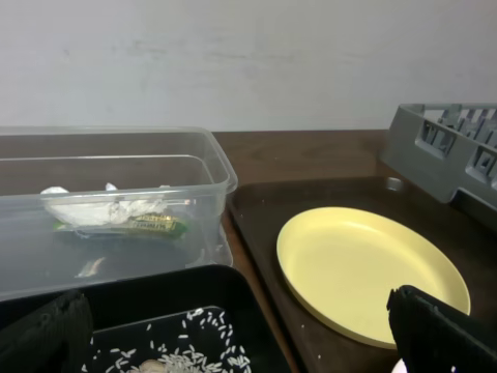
Exercise: find the lateral displacement from the fingertips to the pale-yellow plate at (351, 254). Give it in inches. Round it. Answer in JSON. Positive means left.

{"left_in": -5}

Would the gripper still be short of the pale-yellow plate after advancing 20 in in the direction it points? Answer in JSON.

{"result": false}

